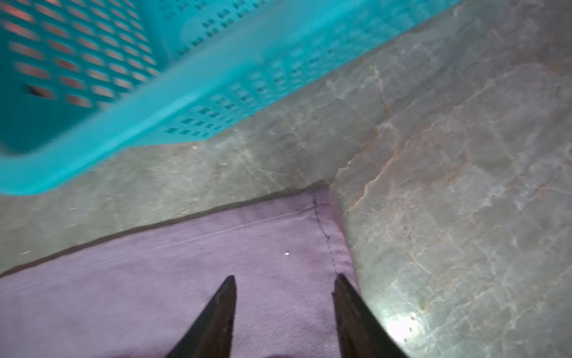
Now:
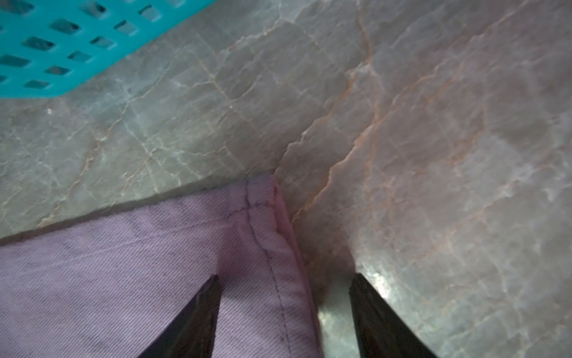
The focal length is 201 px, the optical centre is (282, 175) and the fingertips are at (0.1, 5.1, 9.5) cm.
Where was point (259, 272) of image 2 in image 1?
[321, 249]
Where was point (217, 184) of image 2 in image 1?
[293, 193]
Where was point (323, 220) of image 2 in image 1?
[362, 218]
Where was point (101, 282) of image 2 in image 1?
[216, 253]
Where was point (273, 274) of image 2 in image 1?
[331, 250]
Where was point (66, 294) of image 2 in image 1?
[193, 260]
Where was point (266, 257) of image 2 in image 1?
[326, 238]
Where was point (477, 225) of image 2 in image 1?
[469, 225]
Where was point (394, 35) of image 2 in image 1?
[404, 105]
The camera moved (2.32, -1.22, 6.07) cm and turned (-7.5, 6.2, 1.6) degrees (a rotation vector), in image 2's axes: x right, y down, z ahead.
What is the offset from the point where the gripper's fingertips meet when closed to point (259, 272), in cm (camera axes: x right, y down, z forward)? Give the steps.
Match in image 1: (321, 249)
Lens distortion: small
With the camera's turn undone = (321, 249) rotated by (7.5, -6.2, -1.6) degrees = (299, 219)
Parallax in y = 219 − 272 = -53 px
Pixels from centre = 219 − 175 = 44 px
Depth = (focal length × move down − pixels from centre × move ahead) / parallax = (201 × (-1.22) − 44 × 6.07) / (-53) = (-245.22 − 267.08) / (-53) = -512.3 / (-53) = 9.7 cm
Right of the camera ≈ -1.1 cm
Down from the camera ≈ 4.3 cm
Offset = (right, down, depth) − fingertips = (-1.1, 4.3, 9.7) − (0.1, 5.1, 9.5) = (-1.2, -0.8, 0.2) cm
Between the fingers? yes
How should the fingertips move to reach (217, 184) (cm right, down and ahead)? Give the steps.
Match in image 1: (293, 193)
Lens distortion: small
With the camera's turn undone = (293, 193) rotated by (7.5, -6.2, -1.6) degrees = (271, 167)
Parallax in x = 271 − 217 = 54 px
Pixels from centre = 271 − 282 = -11 px
Depth = (focal length × move right − pixels from centre × move ahead) / parallax = (201 × 2.32 − (-11) × 6.07) / 54 = (466.32 − (-66.77)) / 54 = 533.09 / 54 = 9.9 cm
Right of the camera = (x − centre x) × depth / focal length = (217 − 282) × 9.9 / 201 = -3.2 cm
Down from the camera = (y − centre y) × depth / focal length = (184 − 175) × 9.9 / 201 = 0.4 cm
Offset = (right, down, depth) − fingertips = (-3.2, 0.4, 9.9) − (0.1, 5.1, 9.5) = (-3.3, -4.7, 0.4) cm
Between the fingers? no
